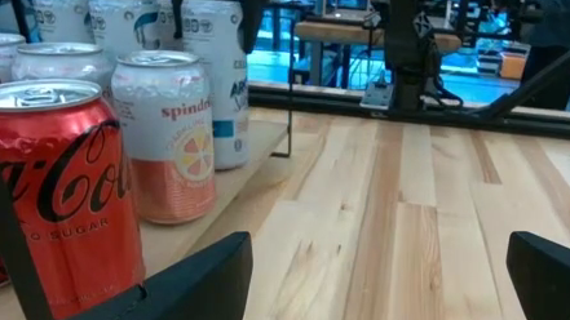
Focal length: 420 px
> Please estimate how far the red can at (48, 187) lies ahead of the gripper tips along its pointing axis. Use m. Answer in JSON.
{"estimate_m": 0.081}
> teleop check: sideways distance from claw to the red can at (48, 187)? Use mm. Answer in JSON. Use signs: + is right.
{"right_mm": -146}
